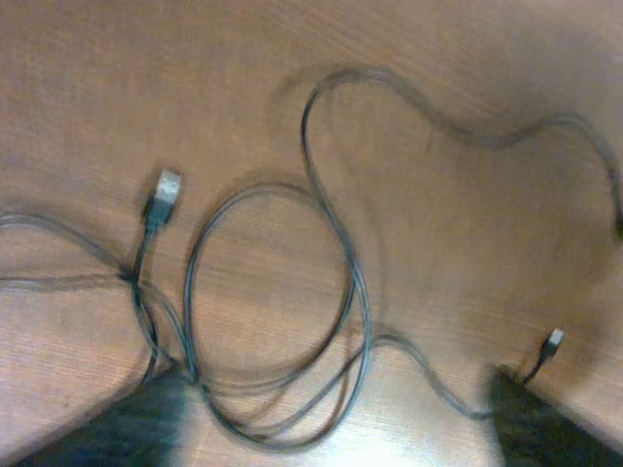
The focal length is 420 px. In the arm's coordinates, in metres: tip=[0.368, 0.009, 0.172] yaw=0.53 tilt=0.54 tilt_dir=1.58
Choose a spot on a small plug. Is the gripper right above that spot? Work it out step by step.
Small plug: at (160, 205)
Going straight down, the gripper lands at: (263, 288)
Offset right in the picture ≈ -0.062 m
Offset up in the picture ≈ 0.051 m
Picture right, in the arm's axes = (cos(yaw), sin(yaw)) = (cos(0.53), sin(0.53)) = (0.863, 0.506)
Picture up, in the arm's axes = (-sin(yaw), cos(yaw)) = (-0.506, 0.863)
Move = offset right · picture right + offset up · picture up = -0.062 · (0.863, 0.506) + 0.051 · (-0.506, 0.863) = (-0.079, 0.013) m
New position = tip + move = (0.368, 0.009) + (-0.079, 0.013) = (0.289, 0.022) m
Length of the move = √((-0.079)² + 0.013²) = 0.080 m
Lined up (within 0.02 m)? 0.080 ≥ 0.02, so no
